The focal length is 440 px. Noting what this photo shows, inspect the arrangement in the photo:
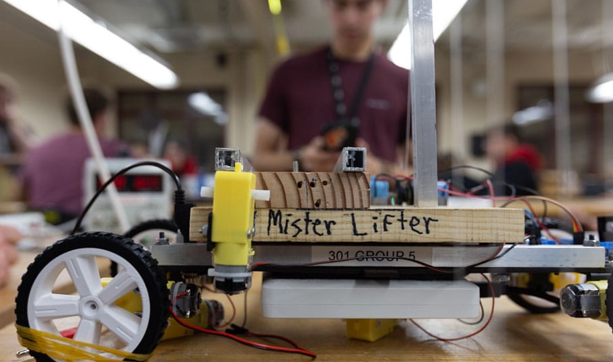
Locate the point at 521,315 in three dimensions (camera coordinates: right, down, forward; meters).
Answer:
(0.33, 0.21, 0.68)

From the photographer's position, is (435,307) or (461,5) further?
(461,5)

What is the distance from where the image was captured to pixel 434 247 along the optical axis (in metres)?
0.48

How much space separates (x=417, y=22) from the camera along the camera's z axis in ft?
1.73

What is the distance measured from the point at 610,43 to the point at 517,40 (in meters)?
1.26

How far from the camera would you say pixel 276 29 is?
19.0 ft

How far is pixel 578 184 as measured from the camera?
5.44 meters

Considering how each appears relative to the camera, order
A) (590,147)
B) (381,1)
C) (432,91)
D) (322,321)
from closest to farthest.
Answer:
(432,91) → (322,321) → (381,1) → (590,147)

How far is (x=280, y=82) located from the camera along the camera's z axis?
58.7 inches

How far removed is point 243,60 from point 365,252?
22.8 feet

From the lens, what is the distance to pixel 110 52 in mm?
3619

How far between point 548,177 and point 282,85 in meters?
4.44

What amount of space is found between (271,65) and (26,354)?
19.1ft

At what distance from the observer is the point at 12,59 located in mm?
5566

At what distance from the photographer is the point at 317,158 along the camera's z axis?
3.58ft

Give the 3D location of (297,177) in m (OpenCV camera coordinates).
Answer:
(-0.01, 0.00, 0.46)

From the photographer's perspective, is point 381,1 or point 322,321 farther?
point 381,1

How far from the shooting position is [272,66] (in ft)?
19.4

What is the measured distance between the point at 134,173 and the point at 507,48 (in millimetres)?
6875

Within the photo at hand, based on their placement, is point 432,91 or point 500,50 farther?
point 500,50

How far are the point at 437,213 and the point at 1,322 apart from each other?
0.62 metres

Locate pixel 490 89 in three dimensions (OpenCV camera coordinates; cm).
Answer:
(285, -142, 689)

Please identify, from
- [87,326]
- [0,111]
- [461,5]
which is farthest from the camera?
[0,111]
